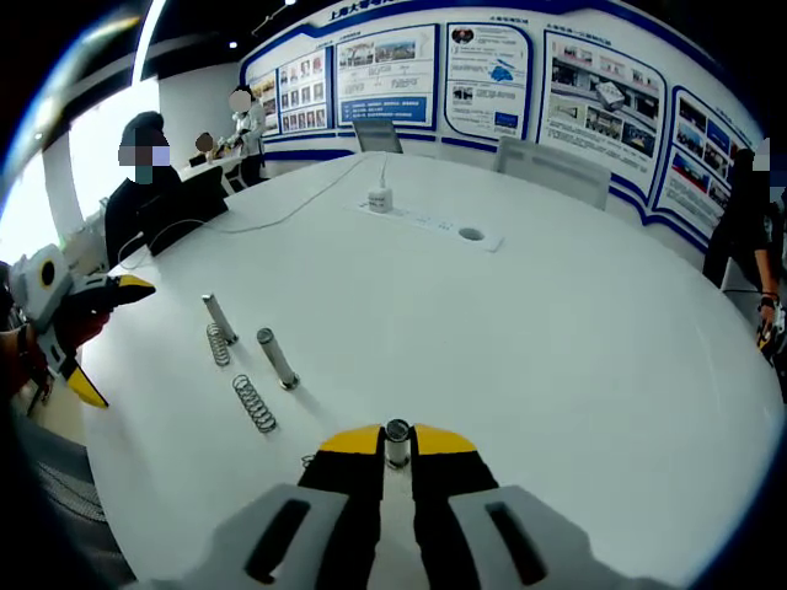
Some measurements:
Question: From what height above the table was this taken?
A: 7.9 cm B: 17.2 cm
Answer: B

